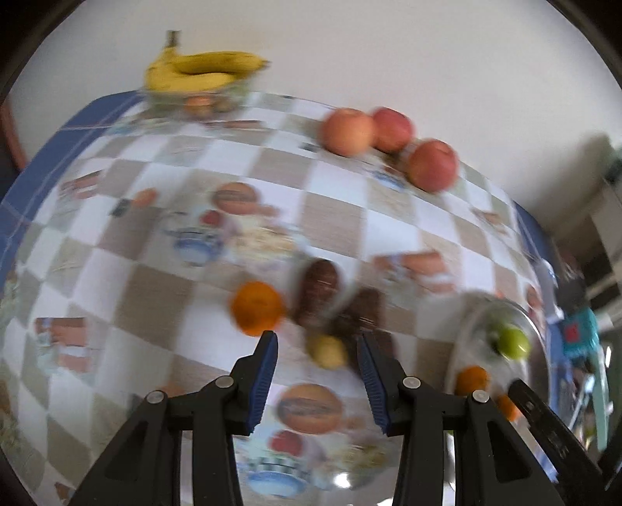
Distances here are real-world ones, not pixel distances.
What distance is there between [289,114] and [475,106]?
0.333m

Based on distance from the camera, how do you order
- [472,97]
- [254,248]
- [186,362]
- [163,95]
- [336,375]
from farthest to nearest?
[472,97]
[163,95]
[254,248]
[336,375]
[186,362]

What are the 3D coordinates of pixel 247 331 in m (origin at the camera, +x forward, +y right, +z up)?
(0.153, -0.045, -0.039)

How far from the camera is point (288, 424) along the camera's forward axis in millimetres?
148

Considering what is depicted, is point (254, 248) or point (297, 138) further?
point (297, 138)

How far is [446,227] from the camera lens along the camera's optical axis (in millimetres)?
267

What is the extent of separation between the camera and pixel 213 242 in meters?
0.196

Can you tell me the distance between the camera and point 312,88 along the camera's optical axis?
12.94 inches

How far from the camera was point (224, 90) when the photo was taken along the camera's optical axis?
0.240 meters

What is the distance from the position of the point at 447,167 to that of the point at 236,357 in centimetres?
32.0

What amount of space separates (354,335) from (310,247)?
9.1cm

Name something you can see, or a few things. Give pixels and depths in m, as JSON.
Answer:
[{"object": "small yellow fruit", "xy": [328, 352], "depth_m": 0.159}, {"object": "bowl", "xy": [470, 319], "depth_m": 0.186}, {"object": "orange", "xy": [256, 307], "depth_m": 0.151}]

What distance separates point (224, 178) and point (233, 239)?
0.258 ft

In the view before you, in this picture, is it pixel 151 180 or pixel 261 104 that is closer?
pixel 151 180

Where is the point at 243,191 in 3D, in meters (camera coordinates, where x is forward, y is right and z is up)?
(0.223, -0.072, 0.083)

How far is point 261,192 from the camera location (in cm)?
22.7

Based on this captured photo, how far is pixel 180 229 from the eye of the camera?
0.634 ft

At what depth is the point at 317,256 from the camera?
212 millimetres
